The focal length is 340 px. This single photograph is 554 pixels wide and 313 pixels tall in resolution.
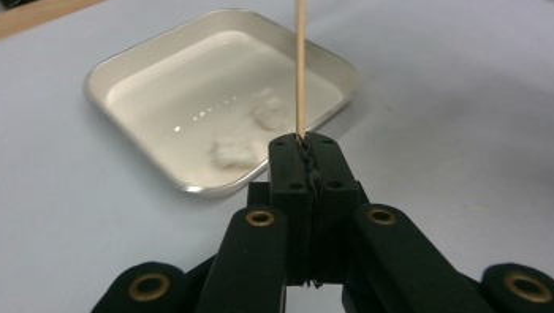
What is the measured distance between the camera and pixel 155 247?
0.585 ft

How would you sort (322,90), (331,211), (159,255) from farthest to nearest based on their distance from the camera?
(322,90) → (159,255) → (331,211)

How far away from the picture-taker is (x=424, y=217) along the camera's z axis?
7.59 inches

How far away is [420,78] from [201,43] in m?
0.18

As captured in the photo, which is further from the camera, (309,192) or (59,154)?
(59,154)

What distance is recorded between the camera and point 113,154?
0.712ft

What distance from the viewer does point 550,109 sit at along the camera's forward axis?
0.819ft

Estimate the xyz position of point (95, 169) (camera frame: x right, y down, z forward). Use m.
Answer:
(-0.112, 0.008, 0.209)

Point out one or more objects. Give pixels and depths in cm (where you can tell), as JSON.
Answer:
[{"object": "white square tray", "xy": [138, 52], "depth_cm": 26.0}, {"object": "thin wooden skewer", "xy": [299, 49]}]

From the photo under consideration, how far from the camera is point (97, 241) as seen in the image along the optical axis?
180 mm

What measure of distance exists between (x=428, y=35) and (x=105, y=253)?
304 millimetres

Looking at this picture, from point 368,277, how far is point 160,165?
15.1cm

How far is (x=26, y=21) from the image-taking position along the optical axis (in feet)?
1.15

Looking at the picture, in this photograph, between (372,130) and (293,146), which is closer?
(293,146)

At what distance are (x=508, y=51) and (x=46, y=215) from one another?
14.33 inches

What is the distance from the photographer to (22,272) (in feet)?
0.55

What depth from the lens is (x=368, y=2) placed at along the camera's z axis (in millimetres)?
343

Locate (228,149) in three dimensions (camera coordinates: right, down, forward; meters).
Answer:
(-0.031, -0.005, 0.218)
